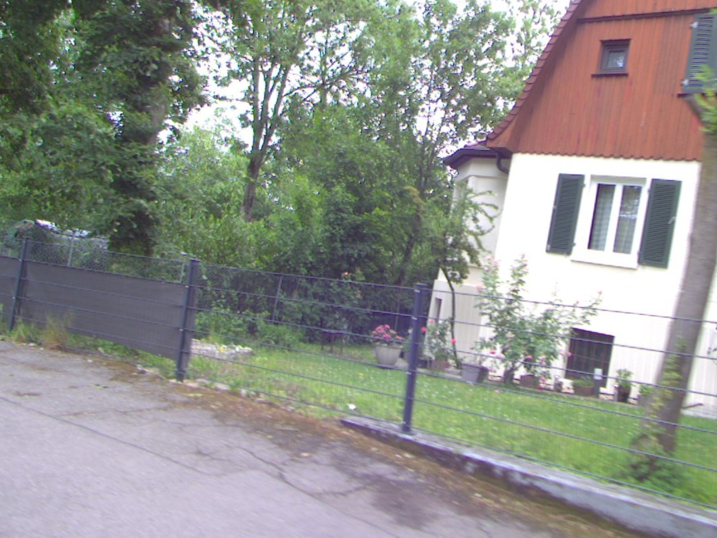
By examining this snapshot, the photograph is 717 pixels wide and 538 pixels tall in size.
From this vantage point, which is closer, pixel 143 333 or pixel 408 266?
pixel 143 333

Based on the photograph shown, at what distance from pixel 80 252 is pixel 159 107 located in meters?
5.82

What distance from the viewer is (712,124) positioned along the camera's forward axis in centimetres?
414

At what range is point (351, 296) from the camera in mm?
16435

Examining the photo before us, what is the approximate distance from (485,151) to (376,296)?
5720mm

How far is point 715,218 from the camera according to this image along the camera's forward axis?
13.7 ft

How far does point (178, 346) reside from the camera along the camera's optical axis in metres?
6.50

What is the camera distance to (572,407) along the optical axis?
752 cm

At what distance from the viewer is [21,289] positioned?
24.9ft

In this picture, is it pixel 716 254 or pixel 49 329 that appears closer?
pixel 716 254

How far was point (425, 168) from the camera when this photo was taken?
1865cm

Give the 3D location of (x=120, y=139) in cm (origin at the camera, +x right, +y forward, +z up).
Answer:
(-291, 849, 154)

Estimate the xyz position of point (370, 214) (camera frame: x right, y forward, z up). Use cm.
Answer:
(31, 1684, 131)

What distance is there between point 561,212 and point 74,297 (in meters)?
8.62

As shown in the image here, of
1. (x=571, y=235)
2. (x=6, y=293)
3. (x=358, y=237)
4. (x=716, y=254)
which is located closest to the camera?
(x=716, y=254)

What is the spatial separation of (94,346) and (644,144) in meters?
9.38

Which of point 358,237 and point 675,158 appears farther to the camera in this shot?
point 358,237

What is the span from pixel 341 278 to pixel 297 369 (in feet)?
27.5

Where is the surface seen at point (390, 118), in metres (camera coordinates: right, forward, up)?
(0.92, 18.62, 4.06)

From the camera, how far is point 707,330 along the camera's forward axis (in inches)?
166

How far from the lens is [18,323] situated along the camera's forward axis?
7550mm

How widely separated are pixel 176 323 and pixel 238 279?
32.8ft

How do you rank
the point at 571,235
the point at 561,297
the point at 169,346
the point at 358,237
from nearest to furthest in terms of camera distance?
the point at 169,346 → the point at 561,297 → the point at 571,235 → the point at 358,237
